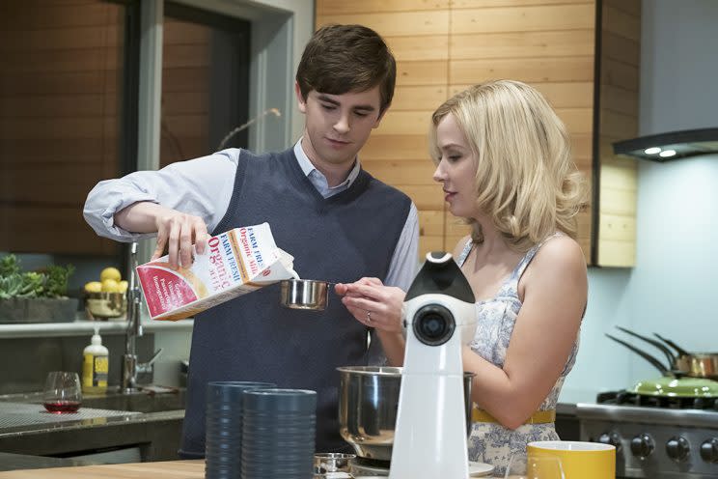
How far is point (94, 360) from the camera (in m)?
3.740
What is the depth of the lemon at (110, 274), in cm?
393.6
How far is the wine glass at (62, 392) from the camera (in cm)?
318.2
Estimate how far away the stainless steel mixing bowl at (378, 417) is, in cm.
161.3
